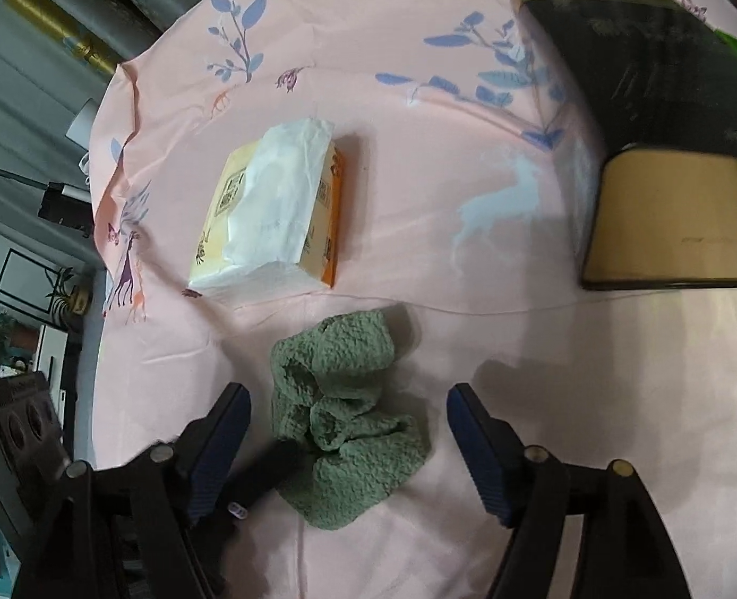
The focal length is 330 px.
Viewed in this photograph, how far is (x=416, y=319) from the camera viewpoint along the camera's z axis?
16.4 cm

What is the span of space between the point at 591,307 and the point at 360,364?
4.31 inches

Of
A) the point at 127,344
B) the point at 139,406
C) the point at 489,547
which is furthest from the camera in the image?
the point at 127,344

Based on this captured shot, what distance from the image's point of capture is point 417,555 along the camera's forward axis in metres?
0.114

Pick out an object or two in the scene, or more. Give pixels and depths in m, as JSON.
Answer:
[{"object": "crumpled green towel", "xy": [344, 424], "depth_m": 0.129}, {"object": "pink printed sheet", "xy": [456, 328], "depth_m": 0.153}]

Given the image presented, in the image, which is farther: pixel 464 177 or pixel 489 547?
pixel 464 177

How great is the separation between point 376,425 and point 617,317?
12.0 centimetres

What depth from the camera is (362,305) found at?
18.2cm

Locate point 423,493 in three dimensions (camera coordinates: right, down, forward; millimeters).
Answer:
(26, 87, 127)

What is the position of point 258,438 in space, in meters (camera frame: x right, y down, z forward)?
(-0.067, 0.085, 0.179)

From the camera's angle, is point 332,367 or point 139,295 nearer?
point 332,367

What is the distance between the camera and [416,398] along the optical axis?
5.85 inches

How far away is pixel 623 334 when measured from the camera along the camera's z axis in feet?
0.372

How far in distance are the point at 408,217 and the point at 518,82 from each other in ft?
0.491

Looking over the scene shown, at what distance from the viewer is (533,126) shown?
0.562ft

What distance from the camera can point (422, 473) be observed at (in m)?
0.131

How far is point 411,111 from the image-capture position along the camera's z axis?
219mm

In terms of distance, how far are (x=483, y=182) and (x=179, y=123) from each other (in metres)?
0.578
